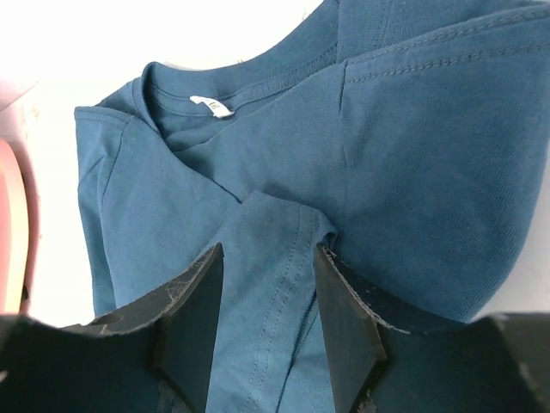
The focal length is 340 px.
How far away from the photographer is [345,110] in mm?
125

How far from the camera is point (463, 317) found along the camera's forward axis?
0.111m

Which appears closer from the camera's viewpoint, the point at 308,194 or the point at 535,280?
the point at 535,280

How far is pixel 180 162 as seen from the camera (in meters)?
0.188

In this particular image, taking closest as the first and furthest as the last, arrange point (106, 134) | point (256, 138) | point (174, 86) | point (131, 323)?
point (131, 323), point (256, 138), point (174, 86), point (106, 134)

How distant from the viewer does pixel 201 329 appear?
102 millimetres

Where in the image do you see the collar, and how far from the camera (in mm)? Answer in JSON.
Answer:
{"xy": [215, 95], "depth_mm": 180}

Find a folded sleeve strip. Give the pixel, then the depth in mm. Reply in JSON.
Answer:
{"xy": [275, 258], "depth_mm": 153}

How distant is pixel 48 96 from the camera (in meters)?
0.348

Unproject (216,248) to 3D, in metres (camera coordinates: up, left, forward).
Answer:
(-0.017, 0.023, 0.140)

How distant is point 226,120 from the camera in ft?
0.579

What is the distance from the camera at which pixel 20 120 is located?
0.412 m

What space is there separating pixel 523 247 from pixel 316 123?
0.083m

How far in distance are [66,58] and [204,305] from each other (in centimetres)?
30.4

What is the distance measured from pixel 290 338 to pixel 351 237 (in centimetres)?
5.9

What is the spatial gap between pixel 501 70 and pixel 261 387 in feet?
0.535

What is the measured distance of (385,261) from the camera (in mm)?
121

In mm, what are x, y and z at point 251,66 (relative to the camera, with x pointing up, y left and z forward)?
(69, 11, 164)

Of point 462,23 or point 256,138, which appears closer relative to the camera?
point 462,23
